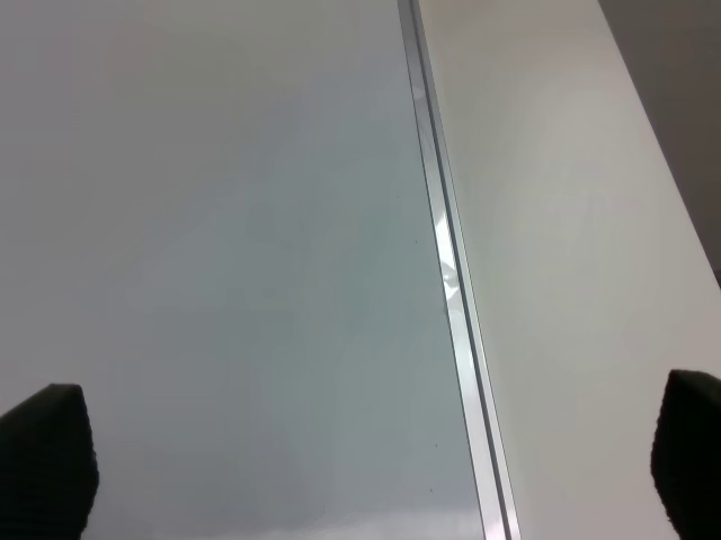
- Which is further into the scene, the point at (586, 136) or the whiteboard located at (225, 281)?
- the point at (586, 136)
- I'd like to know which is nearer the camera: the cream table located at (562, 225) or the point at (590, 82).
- the cream table located at (562, 225)
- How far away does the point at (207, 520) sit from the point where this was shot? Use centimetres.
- about 33.9 centimeters
